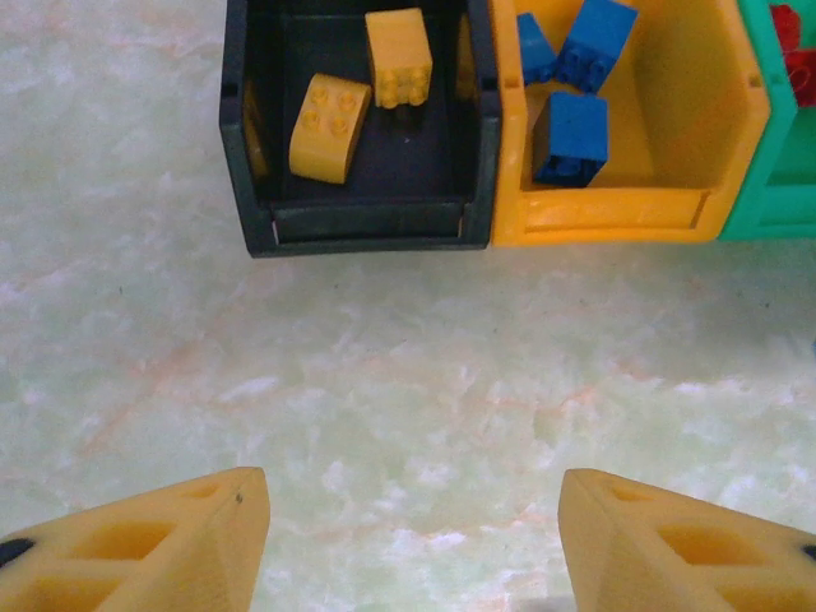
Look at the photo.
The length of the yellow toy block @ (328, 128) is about 5.8 cm.
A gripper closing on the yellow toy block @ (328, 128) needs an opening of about 3.3 cm.
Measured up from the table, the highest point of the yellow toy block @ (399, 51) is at 3.5 cm.
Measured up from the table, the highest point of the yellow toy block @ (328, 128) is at 2.6 cm.
